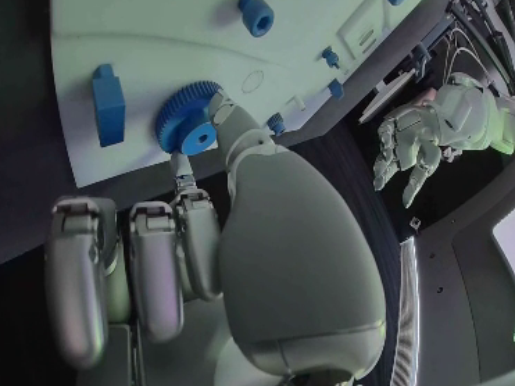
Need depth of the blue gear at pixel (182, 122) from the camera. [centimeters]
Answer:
around 12 cm
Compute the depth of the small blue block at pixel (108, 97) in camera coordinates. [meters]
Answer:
around 0.06 m
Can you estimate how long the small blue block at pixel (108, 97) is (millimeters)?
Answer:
around 32 mm
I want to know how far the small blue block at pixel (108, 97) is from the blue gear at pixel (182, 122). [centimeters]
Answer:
around 6 cm
